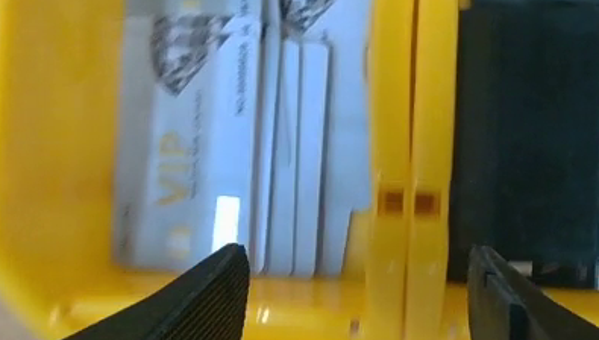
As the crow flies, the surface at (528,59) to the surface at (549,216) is 54 mm.
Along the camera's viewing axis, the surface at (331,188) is 237 mm out.
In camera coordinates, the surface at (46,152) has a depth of 208 mm.
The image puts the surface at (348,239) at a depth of 237 mm.
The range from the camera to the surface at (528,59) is 217 mm.
